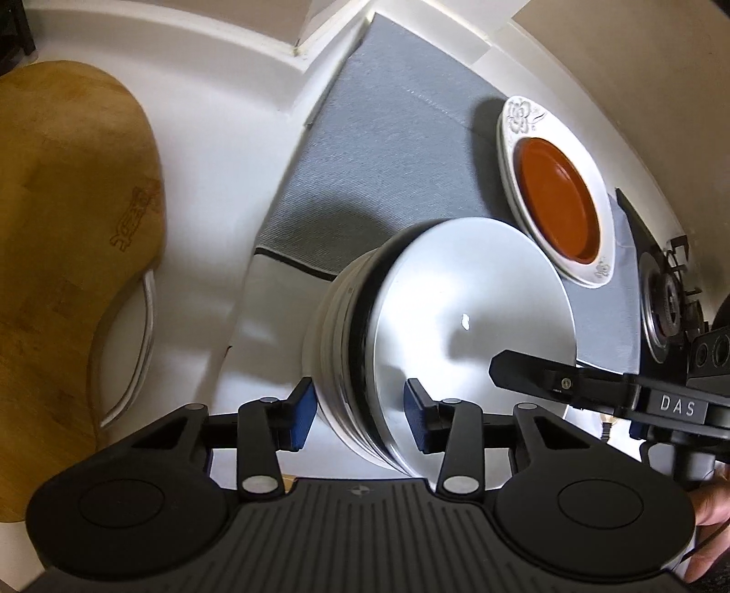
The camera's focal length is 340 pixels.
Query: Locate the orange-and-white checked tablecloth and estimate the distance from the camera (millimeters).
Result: not in this picture
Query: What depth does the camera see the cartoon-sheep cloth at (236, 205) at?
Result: not in this picture
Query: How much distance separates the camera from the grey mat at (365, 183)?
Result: 242 millimetres
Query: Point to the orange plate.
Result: (555, 201)
